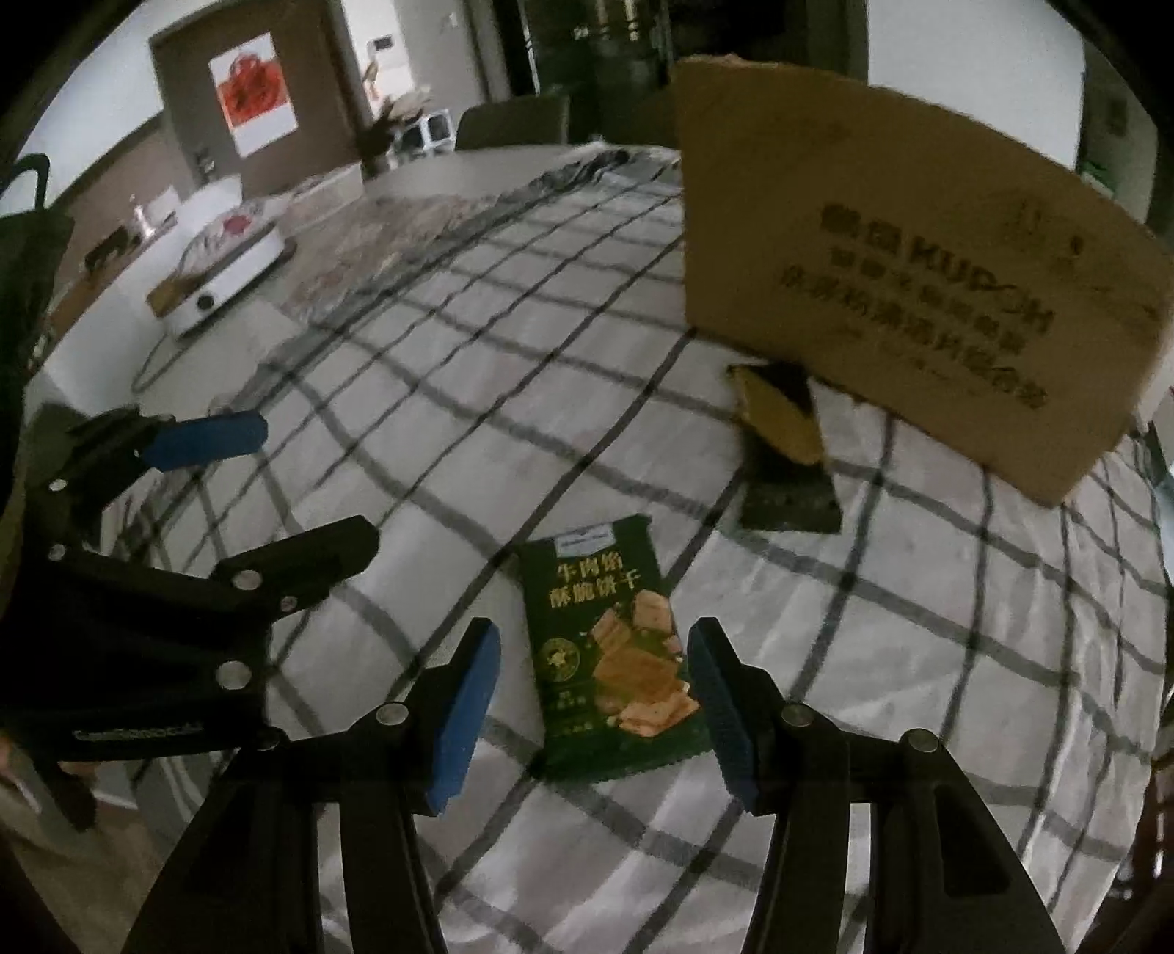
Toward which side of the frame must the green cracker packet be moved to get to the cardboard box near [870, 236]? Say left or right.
Right.
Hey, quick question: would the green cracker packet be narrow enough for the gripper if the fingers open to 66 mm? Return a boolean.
True
